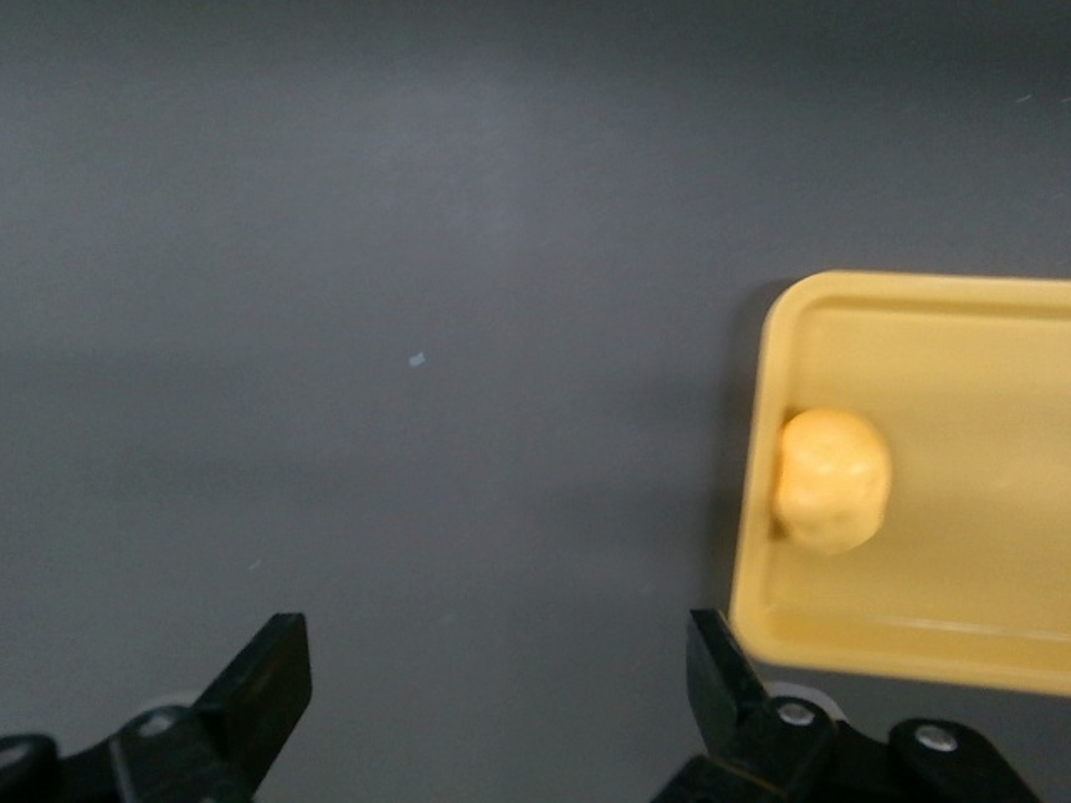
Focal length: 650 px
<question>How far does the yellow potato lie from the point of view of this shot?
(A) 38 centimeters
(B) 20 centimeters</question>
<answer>(A)</answer>
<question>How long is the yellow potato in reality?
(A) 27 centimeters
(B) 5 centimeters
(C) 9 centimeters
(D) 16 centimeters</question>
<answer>(C)</answer>
